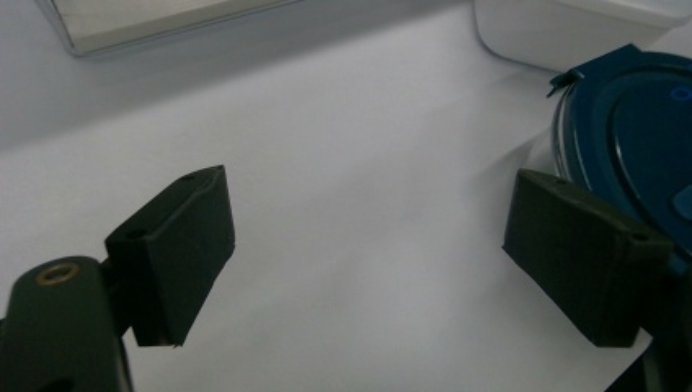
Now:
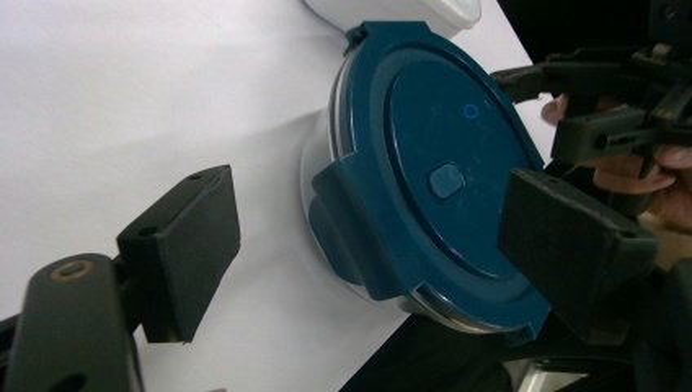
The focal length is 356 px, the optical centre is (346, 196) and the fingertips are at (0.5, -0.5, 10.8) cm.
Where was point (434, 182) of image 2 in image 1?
[679, 205]
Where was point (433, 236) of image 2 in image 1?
[681, 253]
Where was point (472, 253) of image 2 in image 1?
out of view
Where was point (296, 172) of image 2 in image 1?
[511, 202]
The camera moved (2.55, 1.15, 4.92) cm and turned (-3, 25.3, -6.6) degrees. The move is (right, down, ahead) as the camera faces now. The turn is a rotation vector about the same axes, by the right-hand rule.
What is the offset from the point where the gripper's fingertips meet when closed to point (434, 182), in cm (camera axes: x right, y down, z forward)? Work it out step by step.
Match in image 1: (679, 205)
Lens distortion: small
Without the rotation = (679, 205) rotated by (3, -25.3, 6.6) degrees = (459, 208)
Disparity in y = 208 - 182 = 26 px
Pixels from centre = 208 - 196 = 12 px
Depth = (focal length × move down - pixels from centre × move ahead) / disparity = (356 × 1.15 - 12 × 4.92) / 26 = (409.4 - 59.04) / 26 = 350.36 / 26 = 13.5 cm
Right of the camera = (x - centre x) × depth / focal length = (434 - 346) × 13.5 / 356 = 3.3 cm
Down from the camera = (y - centre y) × depth / focal length = (182 - 196) × 13.5 / 356 = -0.5 cm
Offset = (right, down, depth) - fingertips = (3.3, -0.5, 13.5) - (0.5, -0.5, 10.8) = (2.8, 0.0, 2.7) cm
Between the fingers? no
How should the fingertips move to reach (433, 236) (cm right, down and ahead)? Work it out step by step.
Match in image 1: (681, 253)
Lens distortion: small, but the parallax is too slight for a reliable depth
Depth by eye ≈ 13.3 cm
Right of the camera = (x - centre x) × depth / focal length = (433 - 346) × 13.3 / 356 = 3.3 cm
Down from the camera = (y - centre y) × depth / focal length = (236 - 196) × 13.3 / 356 = 1.5 cm
Offset = (right, down, depth) - fingertips = (3.3, 1.5, 13.3) - (0.5, -0.5, 10.8) = (2.8, 2.0, 2.5) cm
Between the fingers? no
